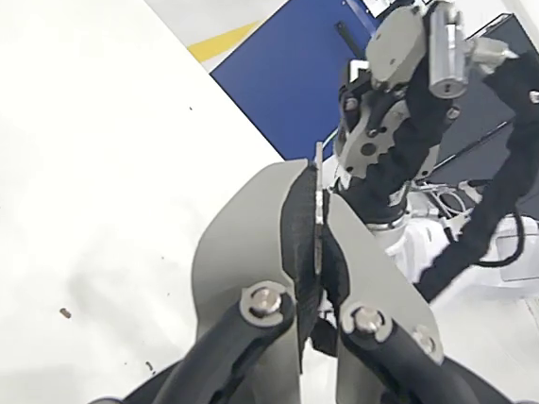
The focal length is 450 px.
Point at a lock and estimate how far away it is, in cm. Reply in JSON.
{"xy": [444, 58], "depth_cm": 24.2}
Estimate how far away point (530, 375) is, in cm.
419.5
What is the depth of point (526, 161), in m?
0.244
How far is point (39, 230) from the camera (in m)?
0.356
